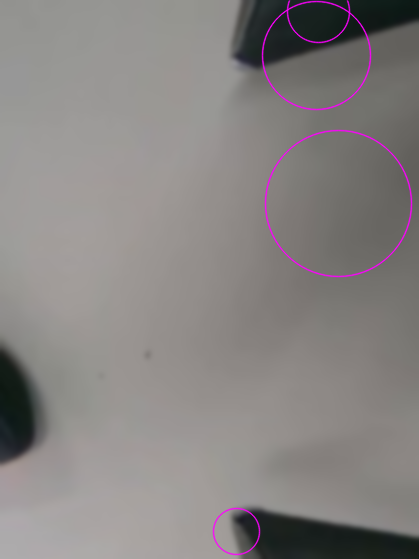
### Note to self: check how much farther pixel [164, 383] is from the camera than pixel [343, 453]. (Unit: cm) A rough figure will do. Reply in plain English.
Roughly 2 cm.

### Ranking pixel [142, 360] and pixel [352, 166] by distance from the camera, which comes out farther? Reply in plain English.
Pixel [142, 360] is further.

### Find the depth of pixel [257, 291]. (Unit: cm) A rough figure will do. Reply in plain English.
It's about 12 cm away.

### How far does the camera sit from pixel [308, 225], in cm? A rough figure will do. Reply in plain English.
It's about 11 cm away.

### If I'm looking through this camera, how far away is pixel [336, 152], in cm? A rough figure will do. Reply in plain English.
Close to 11 cm.

